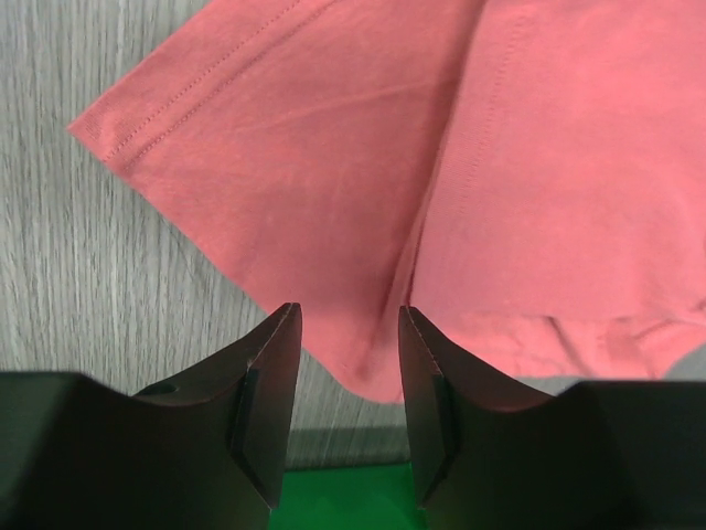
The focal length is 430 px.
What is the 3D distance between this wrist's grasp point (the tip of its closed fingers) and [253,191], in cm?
6.0

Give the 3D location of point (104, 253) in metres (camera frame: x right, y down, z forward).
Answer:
(-0.094, -0.004, 0.161)

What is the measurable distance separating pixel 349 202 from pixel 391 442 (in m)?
0.144

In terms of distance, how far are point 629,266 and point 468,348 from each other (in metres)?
0.094

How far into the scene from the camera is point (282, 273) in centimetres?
18.1

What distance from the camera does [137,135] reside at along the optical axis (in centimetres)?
14.5

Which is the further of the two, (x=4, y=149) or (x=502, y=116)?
(x=502, y=116)

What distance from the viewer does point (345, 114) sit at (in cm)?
15.9

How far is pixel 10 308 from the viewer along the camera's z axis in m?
0.161

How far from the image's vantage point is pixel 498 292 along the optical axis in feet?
0.700

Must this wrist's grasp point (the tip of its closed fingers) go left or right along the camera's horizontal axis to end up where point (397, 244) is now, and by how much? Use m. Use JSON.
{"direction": "right", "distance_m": 0.021}

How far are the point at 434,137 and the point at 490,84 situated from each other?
0.096 feet

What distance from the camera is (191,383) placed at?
79 millimetres

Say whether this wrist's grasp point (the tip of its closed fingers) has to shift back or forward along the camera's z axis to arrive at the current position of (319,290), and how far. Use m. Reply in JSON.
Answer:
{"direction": "forward", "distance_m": 0.040}

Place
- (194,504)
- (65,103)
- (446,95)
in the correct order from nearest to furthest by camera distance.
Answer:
(194,504)
(65,103)
(446,95)

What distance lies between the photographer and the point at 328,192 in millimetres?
171

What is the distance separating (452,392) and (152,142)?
0.130 metres

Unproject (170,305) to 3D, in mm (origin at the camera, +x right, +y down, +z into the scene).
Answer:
(-75, 17, 176)

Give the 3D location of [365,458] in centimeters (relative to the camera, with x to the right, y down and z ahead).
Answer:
(0.6, 10.9, 24.1)

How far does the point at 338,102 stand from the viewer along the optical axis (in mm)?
157

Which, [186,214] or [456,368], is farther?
[186,214]

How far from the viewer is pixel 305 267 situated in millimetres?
183

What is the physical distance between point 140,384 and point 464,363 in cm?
15.5

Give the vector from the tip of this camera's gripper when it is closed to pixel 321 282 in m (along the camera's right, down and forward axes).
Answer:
(-0.012, -0.010, 0.038)

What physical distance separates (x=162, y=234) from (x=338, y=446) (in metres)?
0.145

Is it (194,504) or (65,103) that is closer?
(194,504)

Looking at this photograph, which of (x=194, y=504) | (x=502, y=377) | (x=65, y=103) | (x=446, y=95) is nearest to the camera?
(x=194, y=504)
